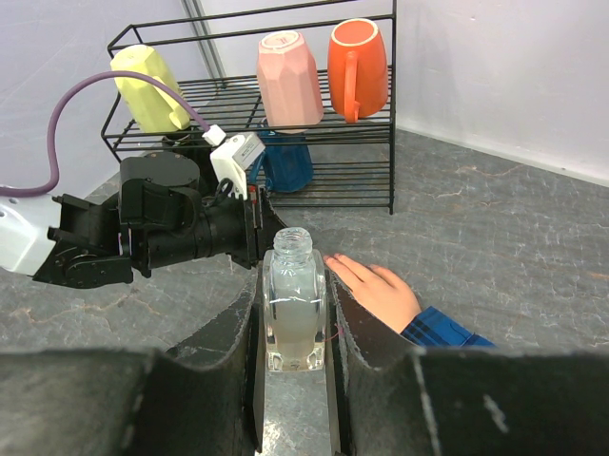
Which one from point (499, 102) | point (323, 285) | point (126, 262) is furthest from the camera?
point (499, 102)

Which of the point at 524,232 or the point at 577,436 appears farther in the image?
the point at 524,232

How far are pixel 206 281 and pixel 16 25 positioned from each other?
538mm

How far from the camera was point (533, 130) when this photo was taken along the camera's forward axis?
0.58 meters

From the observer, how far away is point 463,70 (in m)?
0.59

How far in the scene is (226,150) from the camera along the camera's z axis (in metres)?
0.40

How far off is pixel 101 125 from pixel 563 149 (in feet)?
2.84

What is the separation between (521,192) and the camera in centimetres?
56.4

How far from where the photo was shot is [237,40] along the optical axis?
2.775 feet

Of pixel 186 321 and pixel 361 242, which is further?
pixel 361 242

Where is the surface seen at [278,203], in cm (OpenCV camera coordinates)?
(-4.1, -4.2, 63.4)

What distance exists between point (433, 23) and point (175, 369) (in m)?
0.66

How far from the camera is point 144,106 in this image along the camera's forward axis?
530mm

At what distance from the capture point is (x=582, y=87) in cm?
50.3

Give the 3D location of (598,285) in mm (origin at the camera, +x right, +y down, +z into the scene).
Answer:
(364, 70, 454)

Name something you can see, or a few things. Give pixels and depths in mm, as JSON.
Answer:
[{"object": "bottle", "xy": [291, 317], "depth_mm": 122}]

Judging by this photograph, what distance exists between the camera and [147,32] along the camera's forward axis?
2.580 feet

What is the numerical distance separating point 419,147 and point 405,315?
35.3 cm
